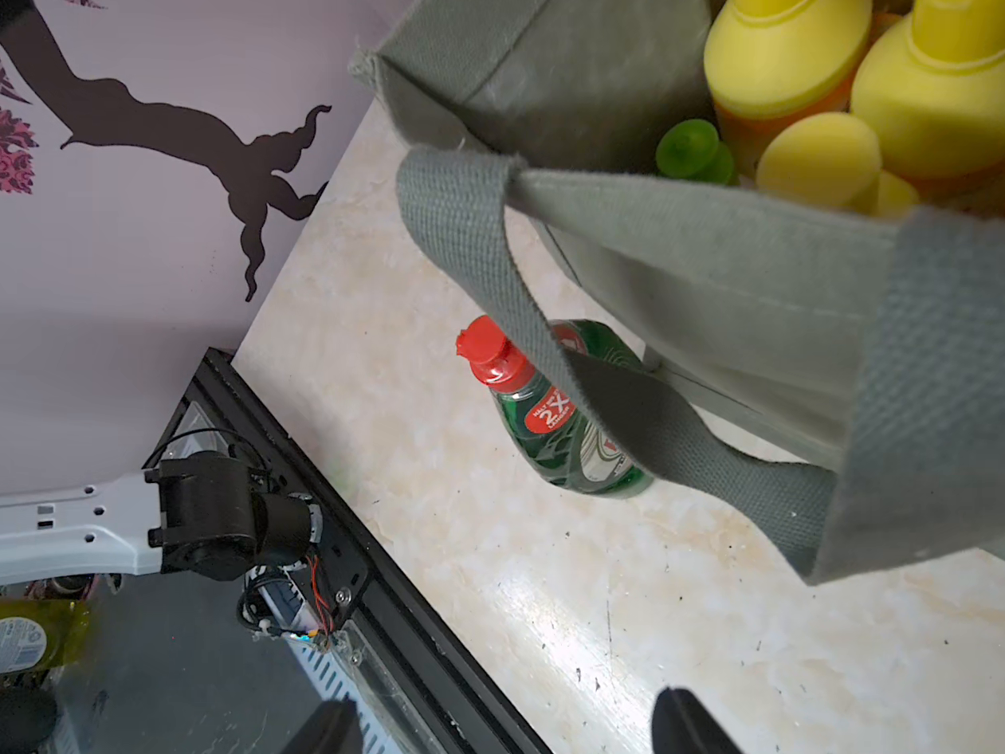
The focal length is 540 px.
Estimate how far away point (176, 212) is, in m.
0.614
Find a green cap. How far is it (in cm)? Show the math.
Pixel: (691, 149)
Opposite edges: (658, 145), (732, 155)
Size in the image = √((732 − 658)² + (155 − 145)²) = 75 px
Actual size ≈ 2.9 cm
Distance = focal length × actual size ÷ size in the image = 540 × 2.9 ÷ 75 = 20.9 cm
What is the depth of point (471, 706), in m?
0.412
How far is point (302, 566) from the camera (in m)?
0.516
